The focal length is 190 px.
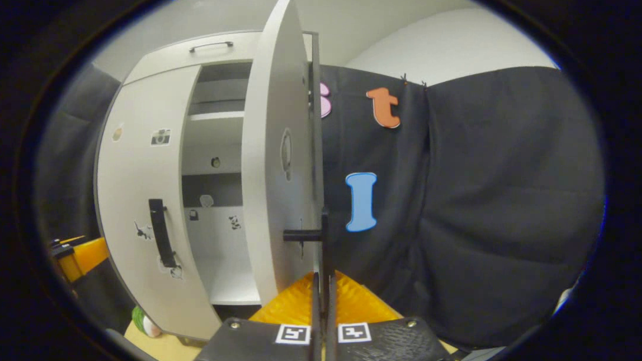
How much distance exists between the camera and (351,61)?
7.673 ft

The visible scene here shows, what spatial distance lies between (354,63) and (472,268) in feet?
9.63

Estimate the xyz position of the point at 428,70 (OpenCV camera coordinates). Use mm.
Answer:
(816, -995, 1073)

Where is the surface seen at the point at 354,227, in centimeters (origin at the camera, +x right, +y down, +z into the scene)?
(16.7, 26.5, 91.4)

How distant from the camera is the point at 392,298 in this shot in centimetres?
109.6

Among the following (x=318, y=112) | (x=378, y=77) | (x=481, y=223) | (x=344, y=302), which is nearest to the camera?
(x=344, y=302)

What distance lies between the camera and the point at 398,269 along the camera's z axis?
42.40 inches

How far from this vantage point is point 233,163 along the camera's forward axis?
1.840 ft

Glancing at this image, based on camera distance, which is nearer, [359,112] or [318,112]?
[318,112]

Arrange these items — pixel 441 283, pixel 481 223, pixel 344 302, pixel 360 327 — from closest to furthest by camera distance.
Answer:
pixel 360 327 → pixel 344 302 → pixel 481 223 → pixel 441 283

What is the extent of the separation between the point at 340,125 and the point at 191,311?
0.97 metres

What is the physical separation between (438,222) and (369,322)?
1.05 m

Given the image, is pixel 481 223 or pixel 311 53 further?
pixel 481 223

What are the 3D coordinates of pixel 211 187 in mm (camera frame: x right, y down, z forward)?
(-350, 18, 538)

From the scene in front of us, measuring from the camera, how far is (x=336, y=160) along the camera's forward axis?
87.3cm

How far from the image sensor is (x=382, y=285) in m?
1.05

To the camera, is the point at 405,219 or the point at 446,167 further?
the point at 405,219

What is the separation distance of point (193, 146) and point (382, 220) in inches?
36.90

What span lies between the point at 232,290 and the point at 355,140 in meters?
0.85

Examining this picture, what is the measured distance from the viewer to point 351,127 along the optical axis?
2.945 ft

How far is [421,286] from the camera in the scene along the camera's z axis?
0.96m

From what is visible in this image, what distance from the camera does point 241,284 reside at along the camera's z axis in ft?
1.33

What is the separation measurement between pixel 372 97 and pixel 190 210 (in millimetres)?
1037
